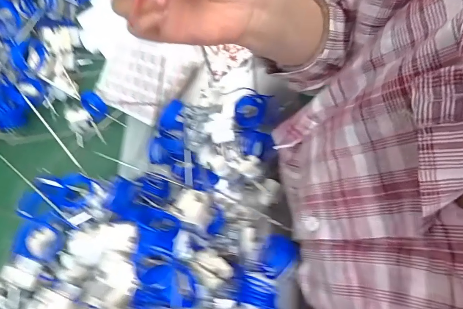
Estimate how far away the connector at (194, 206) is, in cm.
34.7
